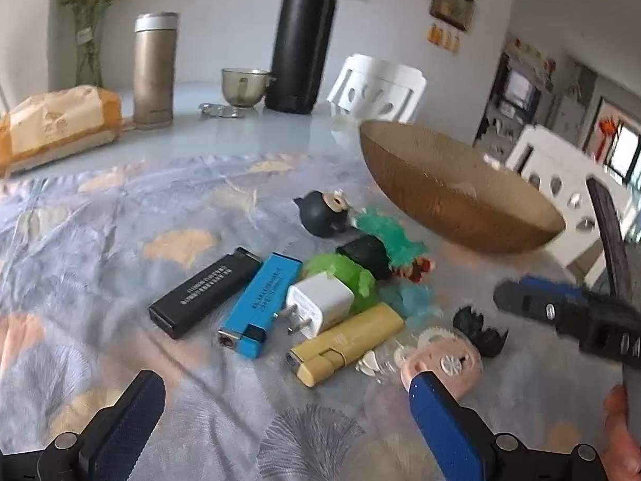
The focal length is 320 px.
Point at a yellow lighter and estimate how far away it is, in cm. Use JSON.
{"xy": [345, 343], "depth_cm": 17.3}
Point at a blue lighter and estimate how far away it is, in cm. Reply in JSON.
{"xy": [259, 304], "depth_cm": 18.5}
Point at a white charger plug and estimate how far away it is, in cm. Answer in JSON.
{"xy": [317, 304], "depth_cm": 17.2}
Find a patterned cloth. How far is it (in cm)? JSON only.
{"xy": [52, 259], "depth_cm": 19.6}
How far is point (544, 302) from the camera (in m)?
0.13
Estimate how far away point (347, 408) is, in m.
0.16
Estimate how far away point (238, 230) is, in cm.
25.8
